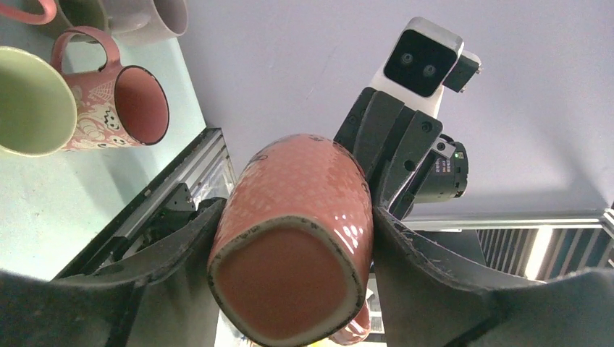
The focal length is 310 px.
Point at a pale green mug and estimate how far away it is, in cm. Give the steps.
Pixel: (37, 99)
Edges: (38, 57), (38, 156)
Size in the image = 156 - 57 = 99 px
Real size ≈ 8.4 cm
Depth = focal length * real size / size in the image = 310 * 8.4 / 99 = 26.3 cm
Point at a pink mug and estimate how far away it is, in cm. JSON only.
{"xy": [288, 265], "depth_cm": 9.1}
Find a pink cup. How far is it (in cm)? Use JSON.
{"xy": [28, 18], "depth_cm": 27.8}
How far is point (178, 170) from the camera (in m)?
0.60
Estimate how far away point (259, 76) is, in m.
0.68
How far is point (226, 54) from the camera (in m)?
0.67
